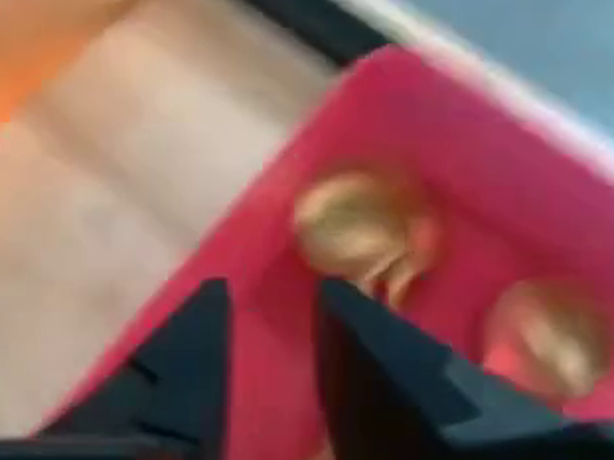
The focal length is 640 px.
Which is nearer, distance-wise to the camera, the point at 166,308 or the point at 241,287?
the point at 166,308

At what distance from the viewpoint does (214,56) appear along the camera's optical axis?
259 mm

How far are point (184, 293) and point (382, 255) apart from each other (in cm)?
7.0

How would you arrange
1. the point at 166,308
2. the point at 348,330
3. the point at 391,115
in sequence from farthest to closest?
the point at 391,115
the point at 166,308
the point at 348,330

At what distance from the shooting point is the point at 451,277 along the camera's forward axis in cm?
24.0

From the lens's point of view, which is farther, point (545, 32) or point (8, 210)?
point (545, 32)

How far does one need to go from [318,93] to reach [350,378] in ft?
0.615

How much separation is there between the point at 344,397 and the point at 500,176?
0.145 meters

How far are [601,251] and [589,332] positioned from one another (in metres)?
0.027

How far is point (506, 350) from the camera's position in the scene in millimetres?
221

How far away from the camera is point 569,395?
0.219 meters

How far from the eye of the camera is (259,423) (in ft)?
0.730

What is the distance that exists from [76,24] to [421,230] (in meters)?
0.153

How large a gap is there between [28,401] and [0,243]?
0.060 m

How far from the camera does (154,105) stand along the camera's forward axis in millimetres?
251

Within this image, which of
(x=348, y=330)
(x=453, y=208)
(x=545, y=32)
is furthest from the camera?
(x=545, y=32)

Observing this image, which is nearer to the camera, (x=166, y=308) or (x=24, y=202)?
(x=166, y=308)

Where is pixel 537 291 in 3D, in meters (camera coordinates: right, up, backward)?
(0.074, -0.020, -0.225)

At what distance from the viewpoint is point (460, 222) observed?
0.244m

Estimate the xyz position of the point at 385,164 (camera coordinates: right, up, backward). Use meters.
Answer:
(0.027, 0.023, -0.233)

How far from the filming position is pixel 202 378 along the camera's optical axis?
6.9 cm

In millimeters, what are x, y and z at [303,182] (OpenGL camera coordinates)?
(-2, 16, -216)

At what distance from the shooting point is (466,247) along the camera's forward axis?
0.242 m
